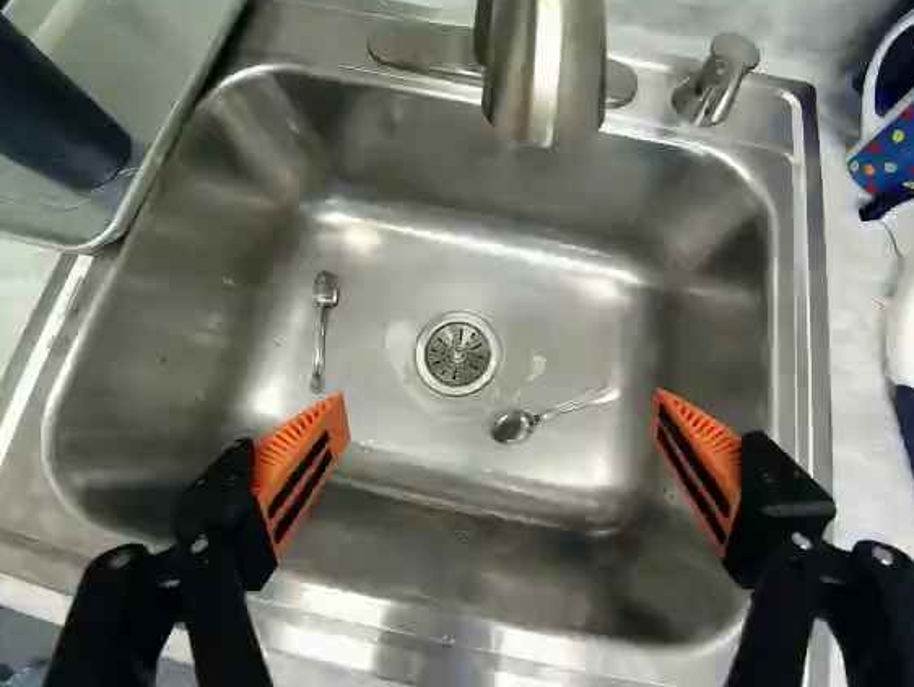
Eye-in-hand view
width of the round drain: 111mm
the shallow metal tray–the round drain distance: 493mm
